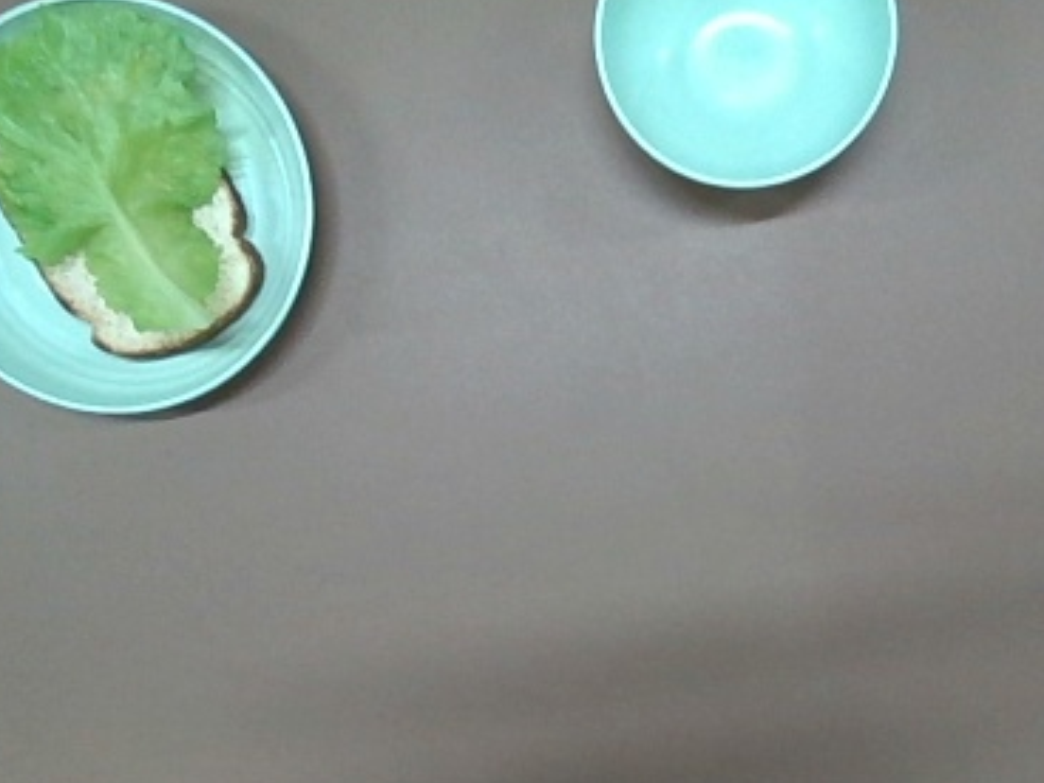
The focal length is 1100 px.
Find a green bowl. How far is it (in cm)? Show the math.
Pixel: (747, 4)
Endpoints: (597, 31), (895, 31)
Size in the image = 895 - 597 = 298 px
Physical size ≈ 13.6 cm
Distance = focal length · physical size / size in the image = 1100 · 13.6 / 298 = 50.2 cm
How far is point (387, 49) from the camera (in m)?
0.55
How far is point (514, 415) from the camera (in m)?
0.56
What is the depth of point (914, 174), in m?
0.55
